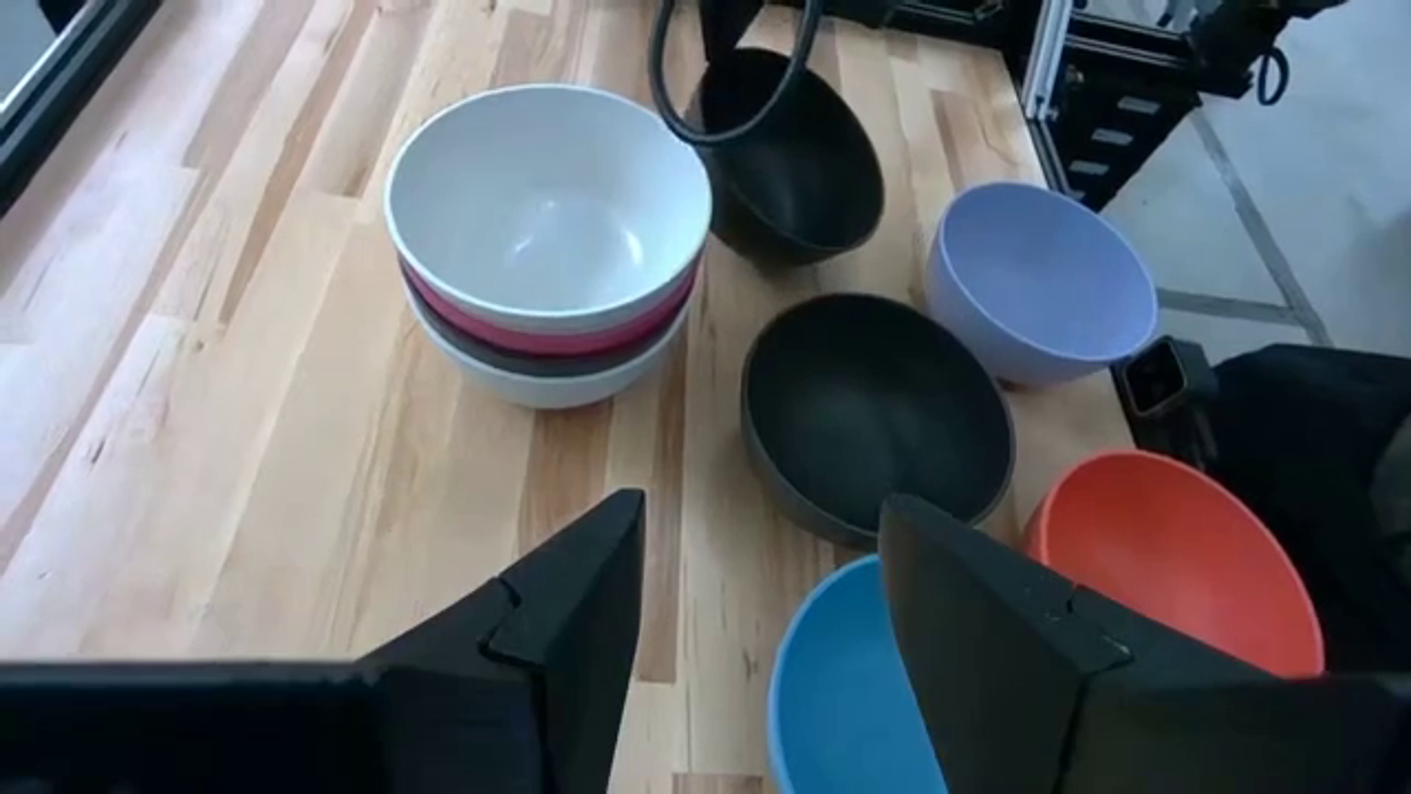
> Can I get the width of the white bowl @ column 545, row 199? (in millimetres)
about 150 mm
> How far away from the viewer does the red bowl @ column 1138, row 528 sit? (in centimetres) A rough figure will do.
about 42 cm
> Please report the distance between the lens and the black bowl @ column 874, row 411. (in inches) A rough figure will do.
about 17 in
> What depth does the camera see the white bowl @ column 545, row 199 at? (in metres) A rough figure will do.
about 0.40 m
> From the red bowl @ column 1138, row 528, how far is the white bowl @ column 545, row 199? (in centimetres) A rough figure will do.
about 39 cm
